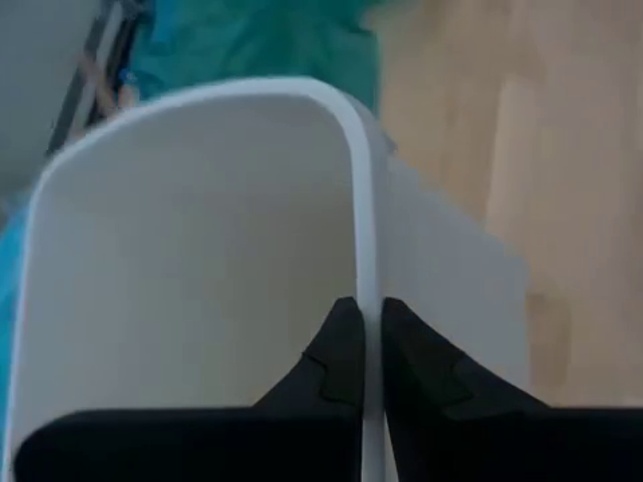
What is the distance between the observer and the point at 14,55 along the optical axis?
184.3 cm

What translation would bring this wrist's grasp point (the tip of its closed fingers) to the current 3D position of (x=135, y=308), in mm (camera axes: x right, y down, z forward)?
(-99, 11, 93)

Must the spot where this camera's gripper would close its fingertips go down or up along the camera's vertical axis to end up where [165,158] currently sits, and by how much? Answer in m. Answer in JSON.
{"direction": "up", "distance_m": 0.054}

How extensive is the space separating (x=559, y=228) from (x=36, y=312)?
1.340 feet

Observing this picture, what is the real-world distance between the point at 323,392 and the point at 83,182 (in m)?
0.161

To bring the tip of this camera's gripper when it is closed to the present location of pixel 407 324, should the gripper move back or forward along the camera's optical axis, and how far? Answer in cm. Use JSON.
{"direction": "back", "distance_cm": 2.0}

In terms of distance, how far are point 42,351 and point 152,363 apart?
0.045 metres

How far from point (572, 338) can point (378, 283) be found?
35.3 cm

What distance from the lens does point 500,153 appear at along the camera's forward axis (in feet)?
1.417

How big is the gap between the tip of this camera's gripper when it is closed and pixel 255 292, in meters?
0.124

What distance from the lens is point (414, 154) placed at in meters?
0.453

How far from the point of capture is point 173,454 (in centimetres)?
3.6

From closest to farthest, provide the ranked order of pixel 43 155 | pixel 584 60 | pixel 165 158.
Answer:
pixel 165 158 → pixel 584 60 → pixel 43 155

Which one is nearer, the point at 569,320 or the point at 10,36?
the point at 569,320

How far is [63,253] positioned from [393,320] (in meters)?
0.154

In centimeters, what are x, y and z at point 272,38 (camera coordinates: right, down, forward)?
(-5.3, -22.2, 47.7)

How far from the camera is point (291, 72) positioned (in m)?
0.475

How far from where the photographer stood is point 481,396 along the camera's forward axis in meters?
0.060

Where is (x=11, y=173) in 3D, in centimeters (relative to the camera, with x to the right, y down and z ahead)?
(-118.6, -25.9, 168.3)

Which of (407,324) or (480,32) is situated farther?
(480,32)

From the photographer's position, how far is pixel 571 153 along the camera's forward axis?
41.6cm

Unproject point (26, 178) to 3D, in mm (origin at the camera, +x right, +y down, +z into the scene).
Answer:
(-1114, -235, 1660)

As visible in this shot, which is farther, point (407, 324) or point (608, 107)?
point (608, 107)

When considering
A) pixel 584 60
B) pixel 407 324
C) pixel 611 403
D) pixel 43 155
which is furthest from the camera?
pixel 43 155

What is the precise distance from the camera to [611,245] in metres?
0.386

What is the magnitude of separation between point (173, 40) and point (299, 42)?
153 mm

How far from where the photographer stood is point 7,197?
65.18 inches
